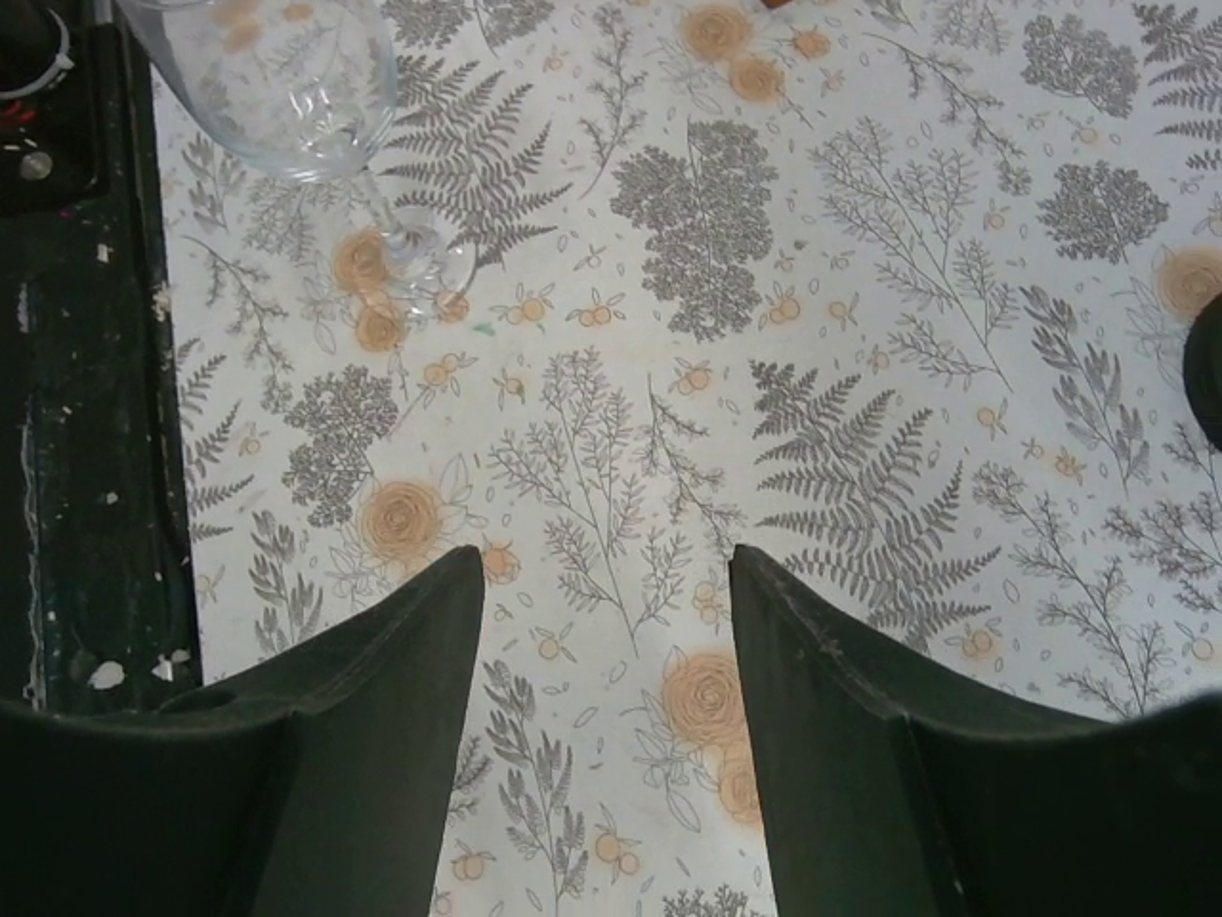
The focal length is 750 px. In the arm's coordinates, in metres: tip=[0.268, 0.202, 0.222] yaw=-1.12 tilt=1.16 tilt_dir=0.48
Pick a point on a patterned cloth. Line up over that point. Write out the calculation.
Patterned cloth: pixel (842, 281)
Going straight down, the gripper lands at: (638, 635)
Offset right in the picture ~ 0.106 m
Offset up in the picture ~ 0.176 m
Picture right, in the arm's axes = (cos(yaw), sin(yaw)) = (cos(-1.12), sin(-1.12)) = (0.436, -0.900)
Picture up, in the arm's axes = (-sin(yaw), cos(yaw)) = (0.900, 0.436)
Move = offset right * picture right + offset up * picture up = 0.106 * (0.436, -0.900) + 0.176 * (0.900, 0.436) = (0.205, -0.019) m
New position = tip + move = (0.268, 0.202) + (0.205, -0.019) = (0.473, 0.183) m
Length of the move = sqrt(0.205**2 + (-0.019)**2) = 0.206 m
Lined up to begin with (within 0.02 m)? 0.206 >= 0.02, so no
